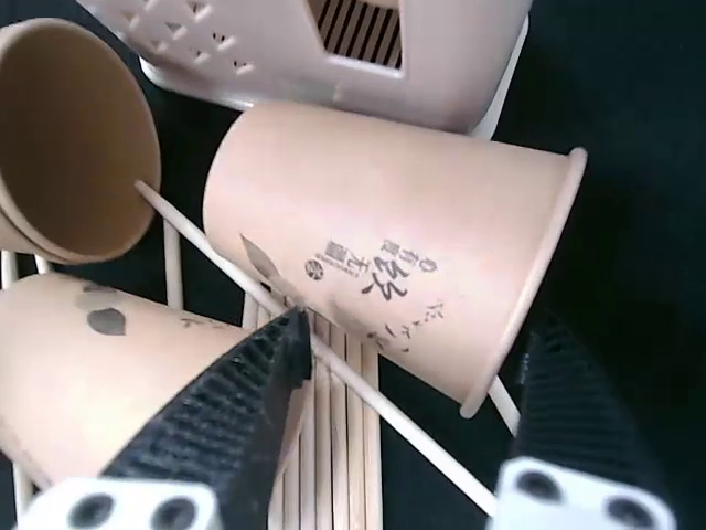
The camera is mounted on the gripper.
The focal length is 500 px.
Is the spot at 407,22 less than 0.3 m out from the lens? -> yes
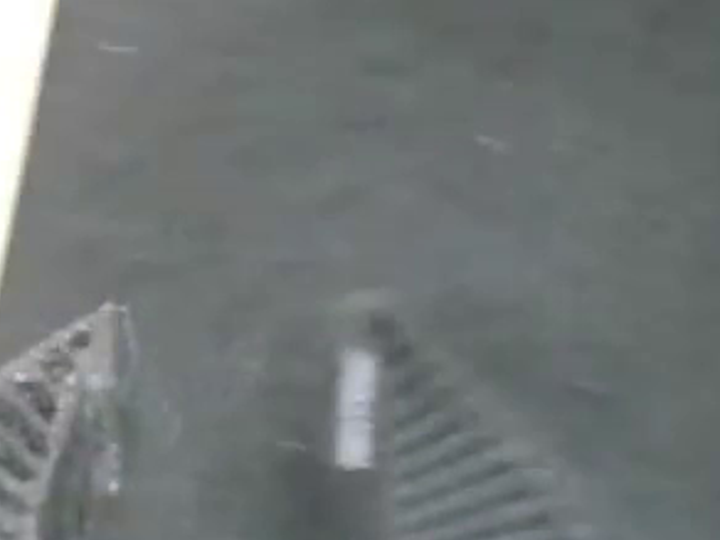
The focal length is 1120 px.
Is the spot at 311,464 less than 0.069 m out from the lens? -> no
